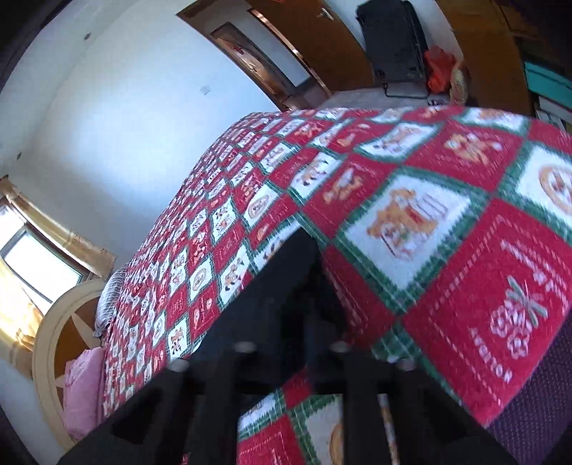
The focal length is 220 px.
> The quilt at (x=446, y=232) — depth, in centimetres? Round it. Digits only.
10
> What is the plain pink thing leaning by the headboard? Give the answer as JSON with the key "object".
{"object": "pillow"}
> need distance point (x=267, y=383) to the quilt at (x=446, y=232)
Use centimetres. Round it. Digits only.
12
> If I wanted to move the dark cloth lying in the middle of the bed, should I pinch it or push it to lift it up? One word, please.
Pinch
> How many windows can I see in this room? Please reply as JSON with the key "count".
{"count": 1}
